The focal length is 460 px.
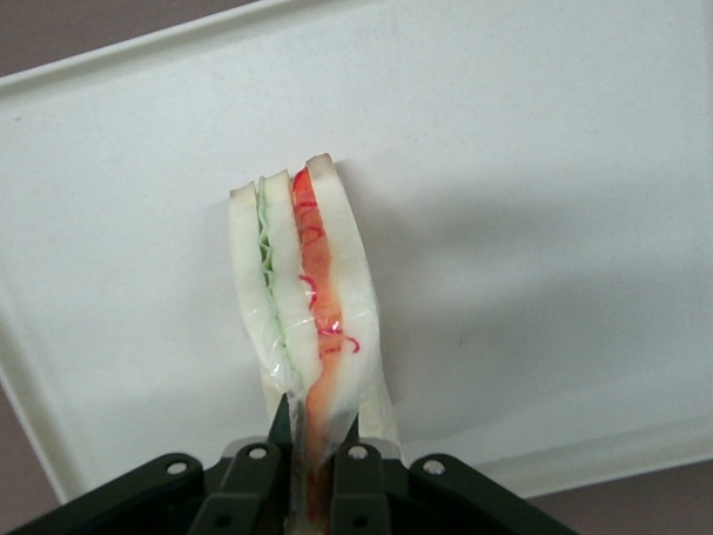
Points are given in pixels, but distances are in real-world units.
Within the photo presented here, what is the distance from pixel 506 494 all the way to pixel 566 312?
0.154 m

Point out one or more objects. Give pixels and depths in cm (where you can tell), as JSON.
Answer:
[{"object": "clear-wrapped wedge", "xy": [303, 289]}, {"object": "tray", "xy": [542, 220], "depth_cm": 22.1}]

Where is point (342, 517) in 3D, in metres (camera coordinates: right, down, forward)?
(-0.003, 0.048, 0.087)

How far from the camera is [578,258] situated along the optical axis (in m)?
0.225

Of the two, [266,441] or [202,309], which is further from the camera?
[202,309]

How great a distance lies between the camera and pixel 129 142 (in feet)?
0.701

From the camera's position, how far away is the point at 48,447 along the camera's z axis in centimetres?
25.3

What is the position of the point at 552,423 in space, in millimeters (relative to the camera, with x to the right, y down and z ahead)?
(107, 85, 247)

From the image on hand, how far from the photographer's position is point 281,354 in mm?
142

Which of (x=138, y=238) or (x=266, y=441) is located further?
(x=138, y=238)

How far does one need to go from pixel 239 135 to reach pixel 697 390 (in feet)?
0.887

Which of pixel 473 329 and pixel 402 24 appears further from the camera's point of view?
pixel 473 329

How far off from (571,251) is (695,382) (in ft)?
0.338

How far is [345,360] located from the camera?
13.9 centimetres

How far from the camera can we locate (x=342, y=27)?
20.2 cm

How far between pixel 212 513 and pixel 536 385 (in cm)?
19.8

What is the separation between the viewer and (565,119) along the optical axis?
21.0 centimetres

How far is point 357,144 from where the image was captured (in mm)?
213
